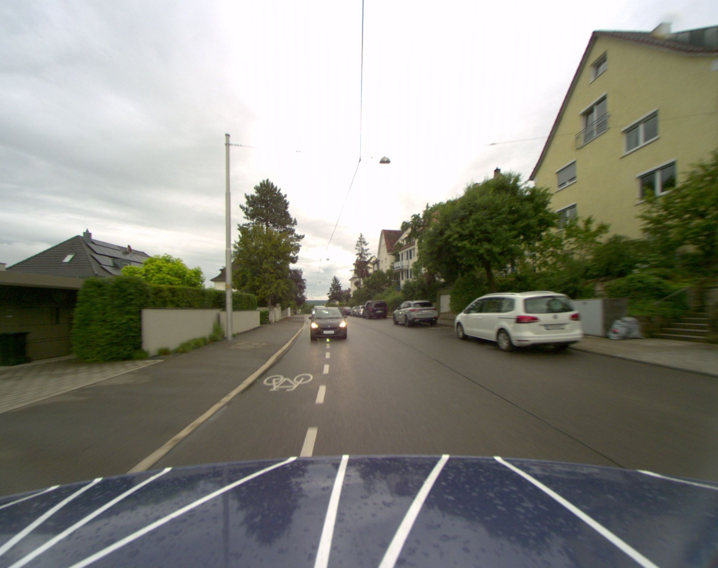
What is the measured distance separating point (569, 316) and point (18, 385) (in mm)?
12829

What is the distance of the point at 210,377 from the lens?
6523 mm

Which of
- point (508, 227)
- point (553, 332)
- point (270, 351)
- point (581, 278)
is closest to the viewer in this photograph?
point (553, 332)

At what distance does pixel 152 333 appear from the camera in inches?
324

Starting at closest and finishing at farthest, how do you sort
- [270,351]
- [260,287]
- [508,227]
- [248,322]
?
[270,351], [508,227], [248,322], [260,287]

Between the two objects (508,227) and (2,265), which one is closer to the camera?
(508,227)

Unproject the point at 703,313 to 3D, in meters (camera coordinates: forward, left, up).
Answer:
(9.69, -10.71, -0.95)

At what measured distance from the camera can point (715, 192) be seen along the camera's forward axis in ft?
35.9

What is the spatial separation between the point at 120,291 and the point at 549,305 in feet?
40.0

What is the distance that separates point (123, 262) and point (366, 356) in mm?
33786

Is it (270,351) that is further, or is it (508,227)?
(508,227)

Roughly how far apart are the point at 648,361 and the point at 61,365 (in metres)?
15.5

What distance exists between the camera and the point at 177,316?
9.57 metres

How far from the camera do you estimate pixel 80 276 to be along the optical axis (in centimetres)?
2546

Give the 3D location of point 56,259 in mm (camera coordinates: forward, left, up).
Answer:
(27542, 29262, 2362)

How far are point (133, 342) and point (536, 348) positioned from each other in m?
10.7

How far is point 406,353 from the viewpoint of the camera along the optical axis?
29.8 feet

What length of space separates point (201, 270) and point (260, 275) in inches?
505

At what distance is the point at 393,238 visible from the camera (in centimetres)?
5872

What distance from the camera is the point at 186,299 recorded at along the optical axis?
11.3 m

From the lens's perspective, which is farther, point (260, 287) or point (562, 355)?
point (260, 287)

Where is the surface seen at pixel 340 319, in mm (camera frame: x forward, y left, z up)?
(13673, 898, -1688)

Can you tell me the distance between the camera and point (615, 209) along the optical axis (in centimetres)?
1747
